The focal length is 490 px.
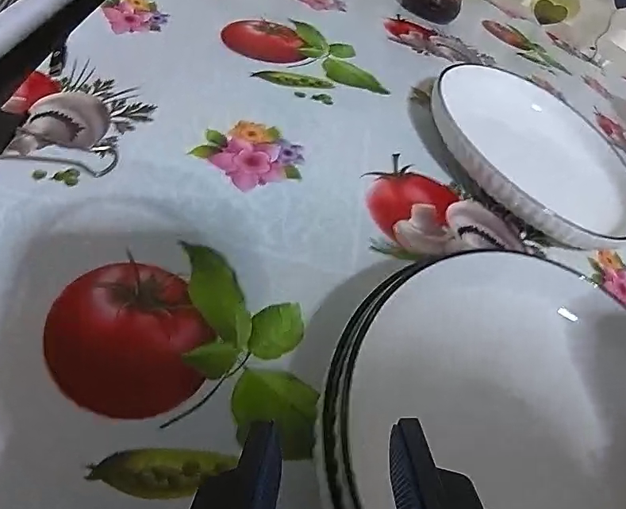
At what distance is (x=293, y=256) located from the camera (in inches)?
8.74

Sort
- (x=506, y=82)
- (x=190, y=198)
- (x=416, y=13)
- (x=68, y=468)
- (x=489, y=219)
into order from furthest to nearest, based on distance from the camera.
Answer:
(x=416, y=13)
(x=506, y=82)
(x=489, y=219)
(x=190, y=198)
(x=68, y=468)

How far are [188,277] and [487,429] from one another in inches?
5.37

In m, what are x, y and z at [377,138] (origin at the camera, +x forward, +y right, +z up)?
(0.297, 0.039, 0.073)

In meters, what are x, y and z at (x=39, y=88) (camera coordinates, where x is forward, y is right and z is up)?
(0.251, -0.165, 0.104)

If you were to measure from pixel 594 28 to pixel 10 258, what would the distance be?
0.76 metres

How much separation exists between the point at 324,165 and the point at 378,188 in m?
0.03

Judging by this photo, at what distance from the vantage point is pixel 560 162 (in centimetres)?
34.8

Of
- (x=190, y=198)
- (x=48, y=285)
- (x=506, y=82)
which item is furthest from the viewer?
(x=506, y=82)

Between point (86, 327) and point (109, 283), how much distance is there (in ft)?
0.07

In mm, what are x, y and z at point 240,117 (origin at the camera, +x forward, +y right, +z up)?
(276, -42, 81)

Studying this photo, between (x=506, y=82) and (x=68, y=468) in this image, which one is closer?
(x=68, y=468)

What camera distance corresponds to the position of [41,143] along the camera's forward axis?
227mm

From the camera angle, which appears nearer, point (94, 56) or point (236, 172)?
point (236, 172)

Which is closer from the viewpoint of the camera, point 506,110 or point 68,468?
point 68,468

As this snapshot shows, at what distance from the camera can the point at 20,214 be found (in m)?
0.20

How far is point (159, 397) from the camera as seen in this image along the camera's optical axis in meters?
0.17

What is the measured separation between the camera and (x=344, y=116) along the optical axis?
0.30 m

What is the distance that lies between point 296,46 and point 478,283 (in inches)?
9.58

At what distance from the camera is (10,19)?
1.012 feet

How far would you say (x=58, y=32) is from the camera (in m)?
0.38

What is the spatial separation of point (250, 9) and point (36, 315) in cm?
31.2

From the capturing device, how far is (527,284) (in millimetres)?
201
